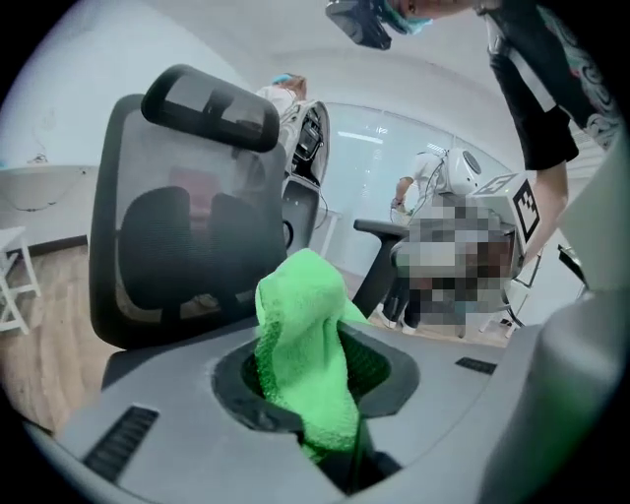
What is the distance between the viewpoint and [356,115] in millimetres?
1776

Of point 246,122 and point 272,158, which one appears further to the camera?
point 272,158

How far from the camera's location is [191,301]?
271mm

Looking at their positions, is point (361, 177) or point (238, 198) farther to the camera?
point (361, 177)

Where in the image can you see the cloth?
(305, 345)

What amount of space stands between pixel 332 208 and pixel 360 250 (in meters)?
0.77

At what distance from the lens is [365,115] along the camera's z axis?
1.74 m

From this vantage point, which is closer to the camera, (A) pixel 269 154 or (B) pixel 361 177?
(A) pixel 269 154

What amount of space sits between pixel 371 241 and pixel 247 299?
2.02m

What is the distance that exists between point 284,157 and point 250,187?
8.11 inches

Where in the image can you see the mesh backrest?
[187,227]

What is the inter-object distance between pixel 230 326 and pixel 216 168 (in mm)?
401

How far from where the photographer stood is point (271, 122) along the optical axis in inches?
14.03

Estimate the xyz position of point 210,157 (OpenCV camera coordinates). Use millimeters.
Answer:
(-262, -233, 297)

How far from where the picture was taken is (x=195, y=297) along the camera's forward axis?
27.7 centimetres

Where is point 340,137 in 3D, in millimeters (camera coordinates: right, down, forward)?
(404, -1713, 1936)

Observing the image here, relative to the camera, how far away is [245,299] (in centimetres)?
38.4

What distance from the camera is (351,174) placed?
2006 millimetres

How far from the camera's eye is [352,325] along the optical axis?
9.2cm
